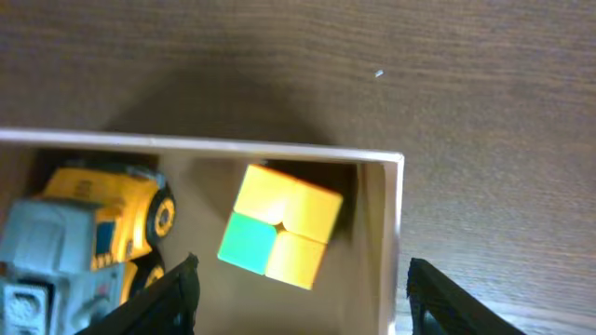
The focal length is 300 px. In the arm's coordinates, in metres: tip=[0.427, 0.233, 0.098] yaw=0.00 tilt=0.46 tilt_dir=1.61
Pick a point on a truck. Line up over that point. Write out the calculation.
Truck: pixel (86, 231)
Going straight down, the gripper lands at: (297, 241)
Gap right in the picture ≈ -0.095 m
Gap up in the picture ≈ 0.006 m
Picture right, in the arm's axes = (cos(yaw), sin(yaw)) = (cos(0.00), sin(0.00)) = (1.000, 0.000)
Picture up, in the arm's axes = (-sin(yaw), cos(yaw)) = (0.000, 1.000)
Move = gap right × picture right + gap up × picture up = -0.095 × (1.000, 0.000) + 0.006 × (0.000, 1.000) = (-0.095, 0.006) m
Target = tip + move = (0.427, 0.233) + (-0.095, 0.006) = (0.332, 0.239) m
Distance to move = √((-0.095)² + 0.006²) = 0.095 m
Lined up to begin with (within 0.02 m)? 0.095 ≥ 0.02, so no
